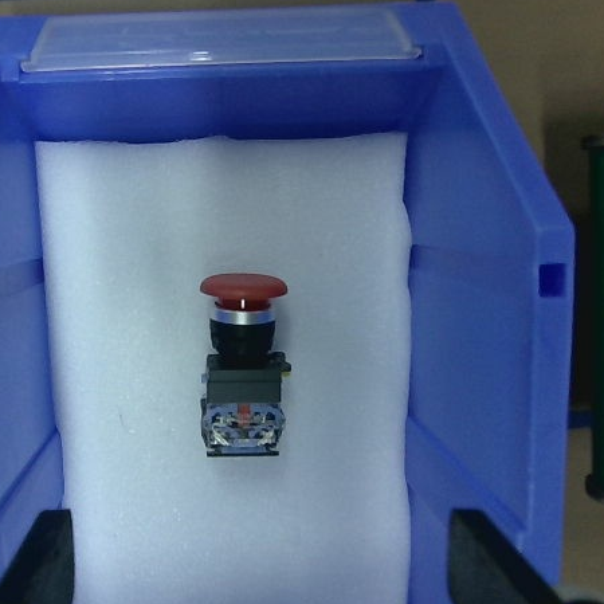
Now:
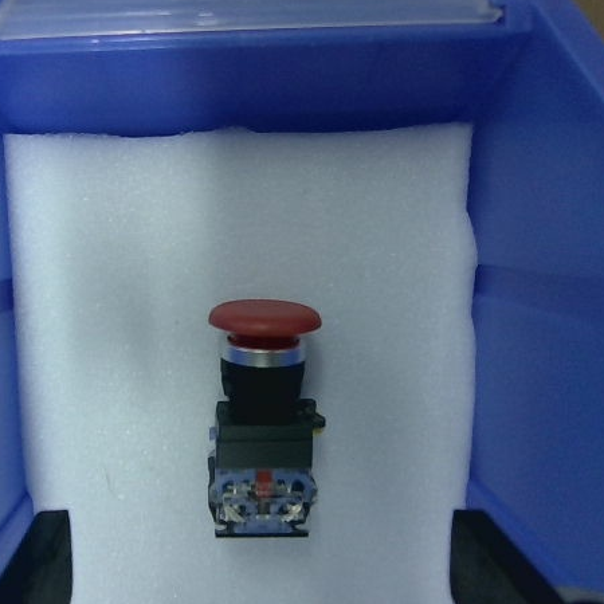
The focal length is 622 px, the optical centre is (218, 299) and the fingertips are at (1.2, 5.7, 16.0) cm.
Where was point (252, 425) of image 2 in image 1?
[234, 369]
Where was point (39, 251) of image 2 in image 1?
[65, 235]
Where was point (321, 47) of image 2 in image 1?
[285, 77]
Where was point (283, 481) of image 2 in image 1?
[259, 412]
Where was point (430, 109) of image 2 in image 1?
[372, 122]
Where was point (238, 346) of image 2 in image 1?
[223, 309]
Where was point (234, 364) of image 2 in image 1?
[220, 323]
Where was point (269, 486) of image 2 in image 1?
[248, 417]
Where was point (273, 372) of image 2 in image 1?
[250, 328]
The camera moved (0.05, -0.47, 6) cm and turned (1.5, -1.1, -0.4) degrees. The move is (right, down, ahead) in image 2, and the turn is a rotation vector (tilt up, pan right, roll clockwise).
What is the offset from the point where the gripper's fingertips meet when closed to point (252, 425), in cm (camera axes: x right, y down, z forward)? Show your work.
In image 1: (234, 369)
Lens distortion: small
With the camera's turn undone = (234, 369) rotated by (-1.5, 1.1, 0.4) degrees = (245, 386)
Parallax in y = 386 − 425 = -39 px
Pixels from centre = 386 − 299 = 87 px
Depth = (focal length × move down − pixels from centre × move ahead) / parallax = (622 × (-0.47) − 87 × 6) / (-39) = (-292.34 − 522) / (-39) = -814.34 / (-39) = 20.9 cm
Right of the camera = (x − centre x) × depth / focal length = (252 − 218) × 20.9 / 622 = 1.1 cm
Down from the camera = (y − centre y) × depth / focal length = (425 − 299) × 20.9 / 622 = 4.2 cm
Offset = (right, down, depth) − fingertips = (1.1, 4.2, 20.9) − (1.2, 5.7, 16.0) = (-0.1, -1.5, 4.9) cm
If I closed now, would that point be between the fingertips? no
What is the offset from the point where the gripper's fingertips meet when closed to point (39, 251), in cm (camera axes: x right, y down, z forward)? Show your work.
In image 1: (65, 235)
Lens distortion: small
With the camera's turn undone = (65, 235) rotated by (-1.5, 1.1, 0.4) degrees = (78, 251)
Parallax in x = 78 − 39 = 39 px
Pixels from centre = 78 − 218 = -140 px
Depth = (focal length × move right − pixels from centre × move ahead) / parallax = (622 × 0.05 − (-140) × 6) / 39 = (31.1 − (-840)) / 39 = 871.1 / 39 = 22.3 cm
Right of the camera = (x − centre x) × depth / focal length = (39 − 218) × 22.3 / 622 = -6.4 cm
Down from the camera = (y − centre y) × depth / focal length = (251 − 299) × 22.3 / 622 = -1.7 cm
Offset = (right, down, depth) − fingertips = (-6.4, -1.7, 22.3) − (1.2, 5.7, 16.0) = (-7.6, -7.4, 6.3) cm
If I closed now, would that point be between the fingertips? no
